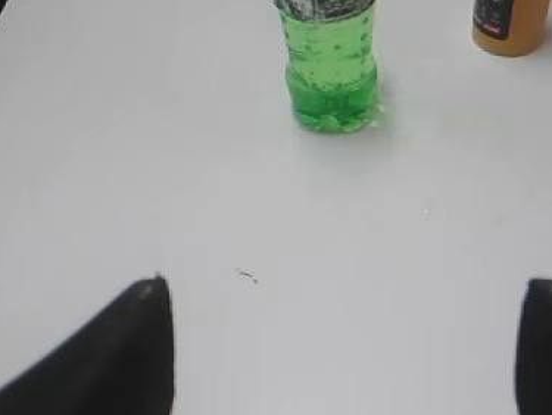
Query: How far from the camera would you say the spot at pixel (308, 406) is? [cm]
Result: About 33.9 cm
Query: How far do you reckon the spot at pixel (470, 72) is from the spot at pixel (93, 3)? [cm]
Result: About 29.1 cm
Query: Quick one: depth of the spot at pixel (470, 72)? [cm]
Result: About 47.6 cm
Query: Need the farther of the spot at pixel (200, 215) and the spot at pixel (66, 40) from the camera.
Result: The spot at pixel (66, 40)
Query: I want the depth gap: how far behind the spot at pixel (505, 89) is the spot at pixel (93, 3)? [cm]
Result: About 9.3 cm
